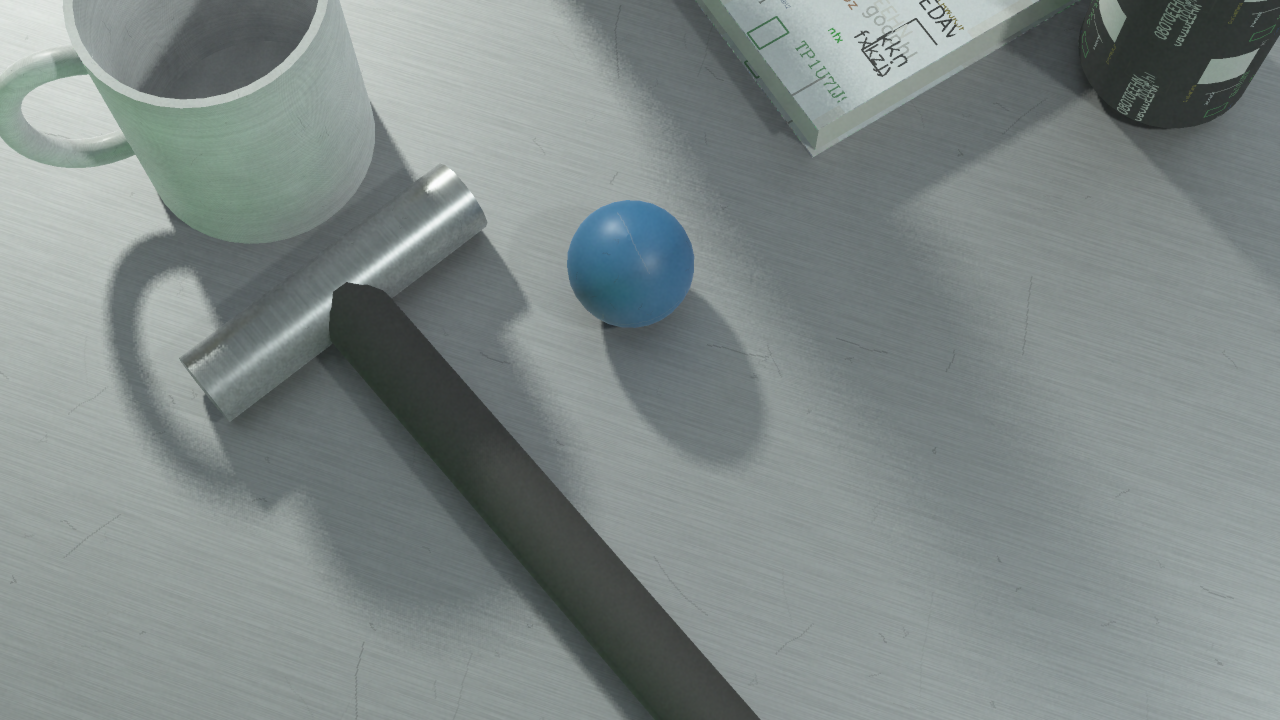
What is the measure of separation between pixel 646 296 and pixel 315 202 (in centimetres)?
12.3

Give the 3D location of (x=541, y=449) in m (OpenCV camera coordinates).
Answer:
(-0.033, 0.030, 0.606)

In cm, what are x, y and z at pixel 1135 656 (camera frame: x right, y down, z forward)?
(15.9, 9.5, 58.0)

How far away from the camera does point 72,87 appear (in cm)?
65.6

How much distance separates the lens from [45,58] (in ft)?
1.843

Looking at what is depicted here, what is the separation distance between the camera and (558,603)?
0.572 metres

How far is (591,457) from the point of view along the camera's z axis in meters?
0.605

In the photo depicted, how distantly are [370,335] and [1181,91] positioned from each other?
0.941 ft

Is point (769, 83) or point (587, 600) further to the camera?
point (769, 83)

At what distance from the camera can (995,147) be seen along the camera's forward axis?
645mm

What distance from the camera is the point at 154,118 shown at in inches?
21.71

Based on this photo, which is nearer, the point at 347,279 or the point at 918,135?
the point at 347,279

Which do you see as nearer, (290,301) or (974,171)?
(290,301)

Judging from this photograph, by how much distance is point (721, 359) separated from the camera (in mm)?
617

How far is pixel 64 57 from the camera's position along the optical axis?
56.3 cm

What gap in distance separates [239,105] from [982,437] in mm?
265

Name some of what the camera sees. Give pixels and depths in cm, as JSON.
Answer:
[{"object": "mug", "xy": [221, 145], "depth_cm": 56.5}]

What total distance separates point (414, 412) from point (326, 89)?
0.107 metres
